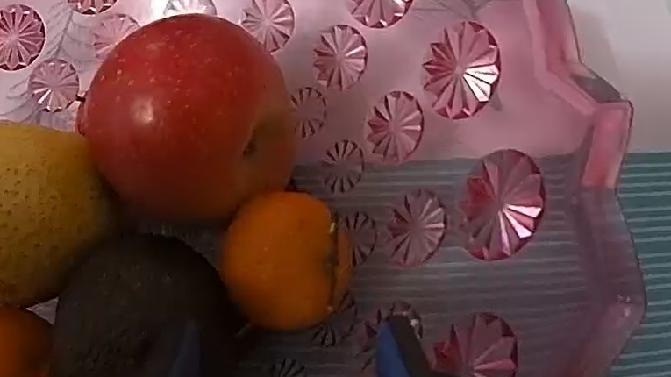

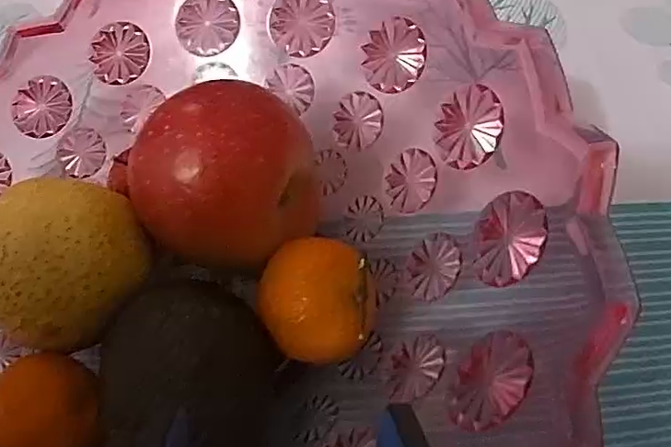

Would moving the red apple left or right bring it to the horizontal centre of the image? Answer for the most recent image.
right
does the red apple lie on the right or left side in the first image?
left
